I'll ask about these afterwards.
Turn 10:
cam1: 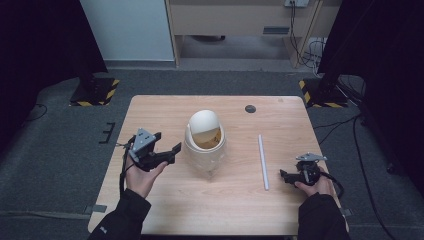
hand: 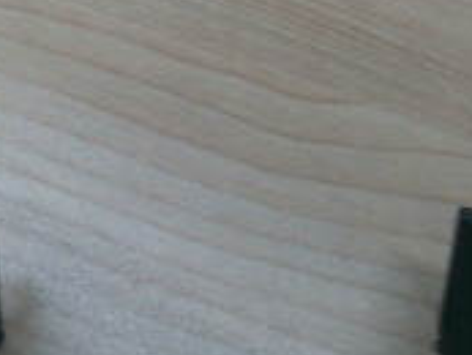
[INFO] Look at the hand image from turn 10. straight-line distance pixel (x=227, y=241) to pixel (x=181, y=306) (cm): 1.5
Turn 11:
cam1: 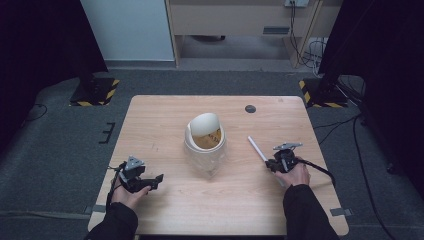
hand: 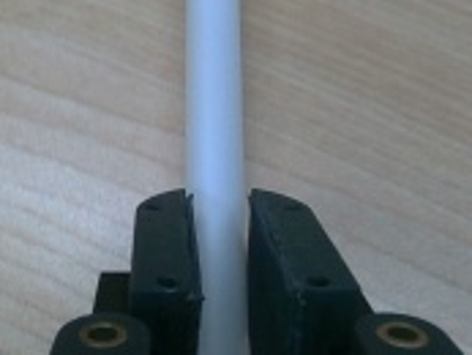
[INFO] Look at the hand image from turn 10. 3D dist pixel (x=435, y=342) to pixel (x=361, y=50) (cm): 6.3
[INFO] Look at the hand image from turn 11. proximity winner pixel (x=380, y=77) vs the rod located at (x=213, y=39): rod located at (x=213, y=39)
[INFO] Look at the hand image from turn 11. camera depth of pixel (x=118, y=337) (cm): 6.7
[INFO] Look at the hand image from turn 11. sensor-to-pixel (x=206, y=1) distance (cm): 11.8
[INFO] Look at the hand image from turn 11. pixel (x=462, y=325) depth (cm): 11.6
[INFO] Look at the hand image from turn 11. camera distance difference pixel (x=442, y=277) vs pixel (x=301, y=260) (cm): 4.3
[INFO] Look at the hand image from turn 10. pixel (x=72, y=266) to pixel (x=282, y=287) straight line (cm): 3.8
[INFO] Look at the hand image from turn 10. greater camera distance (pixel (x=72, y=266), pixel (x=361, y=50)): pixel (x=361, y=50)
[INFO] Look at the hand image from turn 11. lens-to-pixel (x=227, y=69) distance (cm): 11.5
